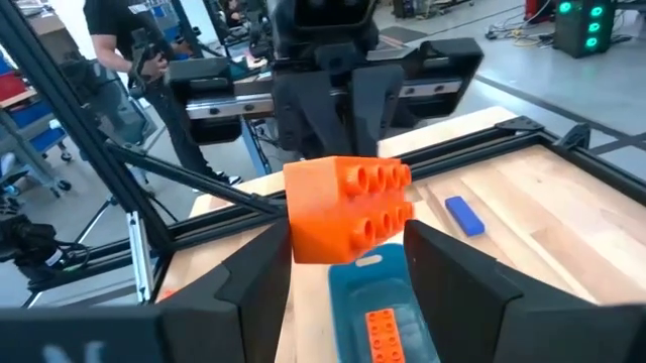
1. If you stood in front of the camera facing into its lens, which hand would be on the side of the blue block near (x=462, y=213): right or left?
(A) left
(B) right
(A) left
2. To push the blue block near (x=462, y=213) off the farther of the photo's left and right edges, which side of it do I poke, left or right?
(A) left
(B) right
(B) right
